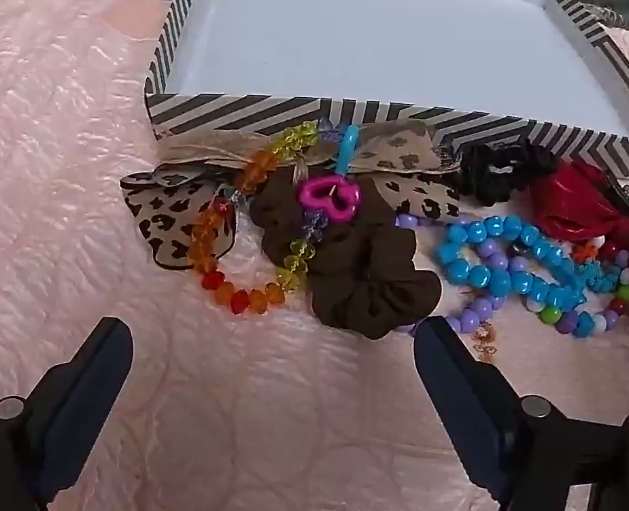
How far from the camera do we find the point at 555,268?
0.173m

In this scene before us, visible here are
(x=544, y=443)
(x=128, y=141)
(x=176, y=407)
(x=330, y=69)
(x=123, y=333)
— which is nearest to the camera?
(x=544, y=443)

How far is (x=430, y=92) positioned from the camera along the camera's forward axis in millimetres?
234

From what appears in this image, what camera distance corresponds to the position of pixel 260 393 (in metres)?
0.136

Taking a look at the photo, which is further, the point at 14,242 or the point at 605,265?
the point at 605,265

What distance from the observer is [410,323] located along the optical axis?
14.3 cm

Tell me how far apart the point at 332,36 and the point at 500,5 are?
190 millimetres

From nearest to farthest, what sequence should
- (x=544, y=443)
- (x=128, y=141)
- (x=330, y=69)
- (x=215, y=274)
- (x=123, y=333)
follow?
(x=544, y=443), (x=123, y=333), (x=215, y=274), (x=128, y=141), (x=330, y=69)

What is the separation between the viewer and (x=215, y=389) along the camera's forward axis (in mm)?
134

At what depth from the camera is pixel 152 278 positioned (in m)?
0.152

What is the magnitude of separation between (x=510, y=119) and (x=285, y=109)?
0.350 feet

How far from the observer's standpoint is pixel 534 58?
27.0cm

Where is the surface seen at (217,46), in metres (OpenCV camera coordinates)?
(-0.060, -0.132, 0.236)

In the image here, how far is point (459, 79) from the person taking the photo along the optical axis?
9.60 inches

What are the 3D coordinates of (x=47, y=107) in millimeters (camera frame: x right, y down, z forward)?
(-146, -79, 185)

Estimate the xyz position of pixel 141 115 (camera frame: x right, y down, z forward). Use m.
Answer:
(-0.092, -0.074, 0.200)

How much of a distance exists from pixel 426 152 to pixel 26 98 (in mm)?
212

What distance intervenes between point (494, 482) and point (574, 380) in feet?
0.358

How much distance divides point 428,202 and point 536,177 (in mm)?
63

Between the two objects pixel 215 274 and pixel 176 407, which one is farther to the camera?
pixel 215 274

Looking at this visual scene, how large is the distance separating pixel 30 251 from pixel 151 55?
0.156 m

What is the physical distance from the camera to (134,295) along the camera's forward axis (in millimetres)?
147

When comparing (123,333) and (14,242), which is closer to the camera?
(123,333)
